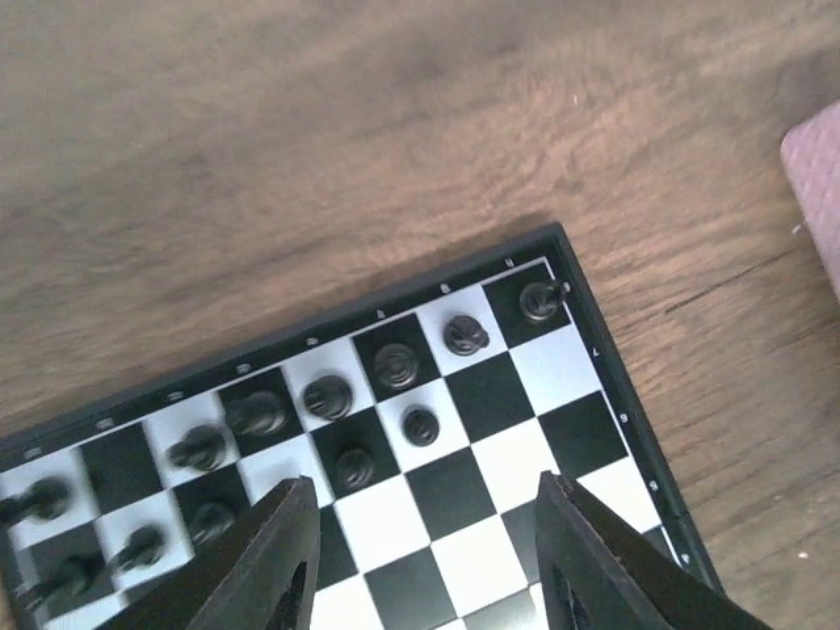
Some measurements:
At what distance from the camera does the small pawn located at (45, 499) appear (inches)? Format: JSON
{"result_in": 8.2}
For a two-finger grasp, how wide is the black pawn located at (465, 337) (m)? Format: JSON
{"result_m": 0.017}
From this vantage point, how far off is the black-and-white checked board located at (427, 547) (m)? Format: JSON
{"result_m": 0.217}
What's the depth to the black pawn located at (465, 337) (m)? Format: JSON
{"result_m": 0.220}
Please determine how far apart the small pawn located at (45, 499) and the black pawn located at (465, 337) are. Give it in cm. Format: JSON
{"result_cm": 18.4}
